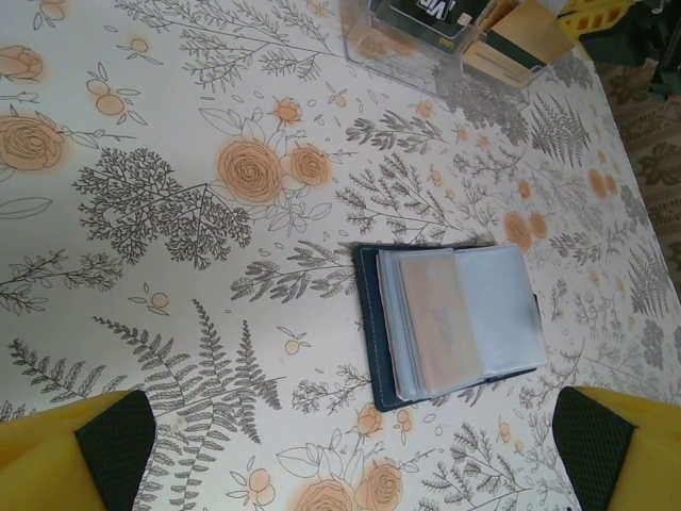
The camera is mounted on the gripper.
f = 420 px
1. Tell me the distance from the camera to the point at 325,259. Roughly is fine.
around 10 in
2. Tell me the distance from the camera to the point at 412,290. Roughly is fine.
around 11 in
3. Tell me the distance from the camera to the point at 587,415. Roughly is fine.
around 3 in
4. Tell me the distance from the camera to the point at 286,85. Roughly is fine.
around 11 in
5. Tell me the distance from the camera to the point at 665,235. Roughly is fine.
around 25 in
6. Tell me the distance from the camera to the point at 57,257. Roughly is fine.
around 7 in
